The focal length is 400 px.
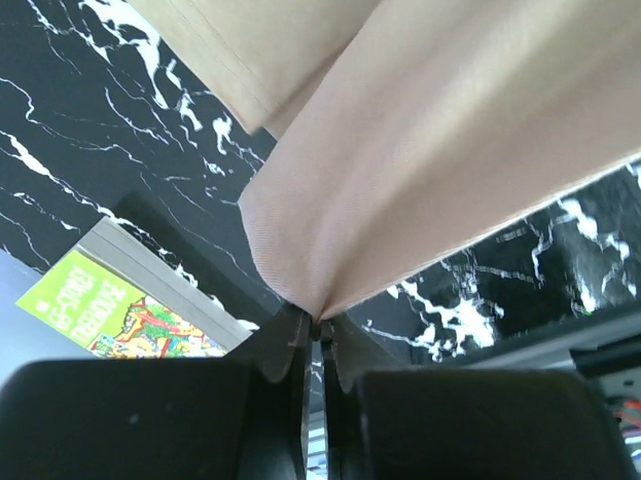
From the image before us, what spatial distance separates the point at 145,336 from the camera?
1.018ft

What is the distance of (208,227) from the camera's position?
261mm

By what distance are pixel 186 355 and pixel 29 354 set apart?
0.454ft

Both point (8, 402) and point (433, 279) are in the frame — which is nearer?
point (8, 402)

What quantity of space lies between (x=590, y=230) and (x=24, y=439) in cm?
24.6

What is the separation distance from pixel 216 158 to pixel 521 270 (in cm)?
18.9

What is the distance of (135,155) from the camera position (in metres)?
0.234

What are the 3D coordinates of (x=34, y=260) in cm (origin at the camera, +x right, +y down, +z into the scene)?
(-22.9, 1.7, 31.9)

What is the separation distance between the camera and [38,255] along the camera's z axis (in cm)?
31.4

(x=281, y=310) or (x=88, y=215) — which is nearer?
(x=281, y=310)

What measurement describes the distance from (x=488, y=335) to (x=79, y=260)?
27.7 centimetres

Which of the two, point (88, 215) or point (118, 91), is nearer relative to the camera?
point (118, 91)

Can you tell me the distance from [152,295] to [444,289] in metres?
0.195

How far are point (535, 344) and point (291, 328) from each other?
0.245m

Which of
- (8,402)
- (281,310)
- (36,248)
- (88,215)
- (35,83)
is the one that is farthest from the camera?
(36,248)

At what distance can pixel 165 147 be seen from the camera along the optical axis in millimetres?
227

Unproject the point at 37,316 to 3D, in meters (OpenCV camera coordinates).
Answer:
(-0.229, 0.062, 0.323)

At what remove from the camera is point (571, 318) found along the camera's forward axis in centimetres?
25.4

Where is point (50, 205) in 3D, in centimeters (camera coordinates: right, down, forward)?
(-18.6, -2.4, 27.4)

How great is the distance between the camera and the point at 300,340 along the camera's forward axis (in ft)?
0.305

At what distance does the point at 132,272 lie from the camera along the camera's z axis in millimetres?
267

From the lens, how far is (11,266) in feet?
1.078

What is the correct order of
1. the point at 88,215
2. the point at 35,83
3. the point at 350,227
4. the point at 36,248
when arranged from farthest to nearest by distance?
the point at 36,248, the point at 88,215, the point at 35,83, the point at 350,227
